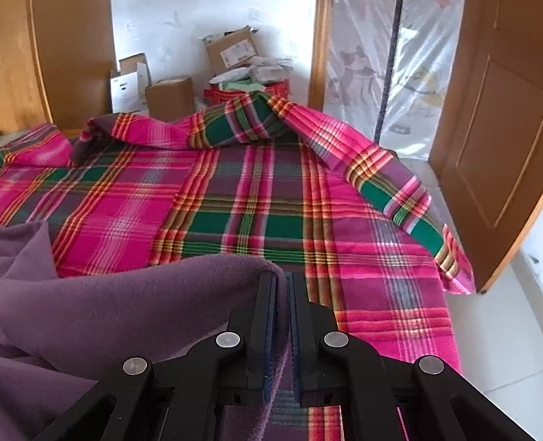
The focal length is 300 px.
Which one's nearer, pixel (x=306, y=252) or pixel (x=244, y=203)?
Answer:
pixel (x=306, y=252)
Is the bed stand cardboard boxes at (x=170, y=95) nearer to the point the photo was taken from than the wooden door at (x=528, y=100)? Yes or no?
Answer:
no
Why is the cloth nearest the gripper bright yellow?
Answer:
It isn't yellow; the cloth nearest the gripper is a dusky purple.
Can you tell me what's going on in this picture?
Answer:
A gripper with dark fingers is by a purple cloth lying on a bright pink and green plaid cloth, with wooden doors and cardboard boxes in the background.
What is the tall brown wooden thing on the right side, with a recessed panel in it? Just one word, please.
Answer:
Door
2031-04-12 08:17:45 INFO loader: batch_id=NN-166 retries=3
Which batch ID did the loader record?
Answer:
NN-166
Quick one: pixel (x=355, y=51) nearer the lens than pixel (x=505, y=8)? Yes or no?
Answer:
no
